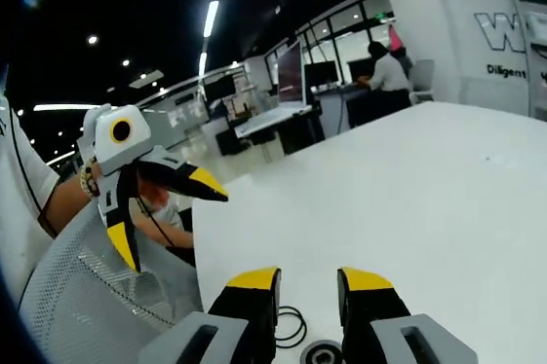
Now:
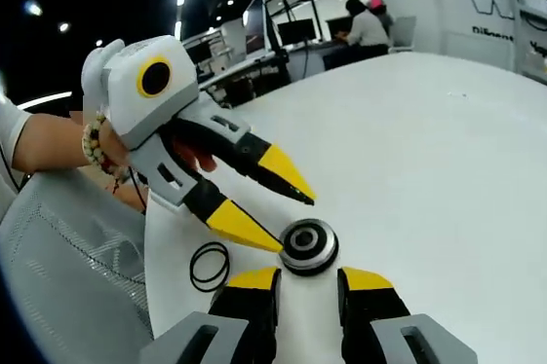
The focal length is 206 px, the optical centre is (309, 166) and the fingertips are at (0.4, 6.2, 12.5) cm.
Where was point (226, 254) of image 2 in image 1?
[301, 317]
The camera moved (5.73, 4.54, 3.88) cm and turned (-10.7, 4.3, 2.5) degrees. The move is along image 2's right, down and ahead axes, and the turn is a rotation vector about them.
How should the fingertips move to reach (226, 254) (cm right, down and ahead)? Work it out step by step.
Same point in image 1: (301, 317)
Lens distortion: too large to triangulate
Depth: about 15.7 cm
Right of the camera: about -7.2 cm
Down from the camera: about 7.6 cm
From the fingertips = (right, down, depth) - fingertips = (-7.2, 7.6, 15.7) - (0.4, 6.2, 12.5) = (-7.6, 1.4, 3.2) cm
If I closed now, would that point be between the fingertips? no
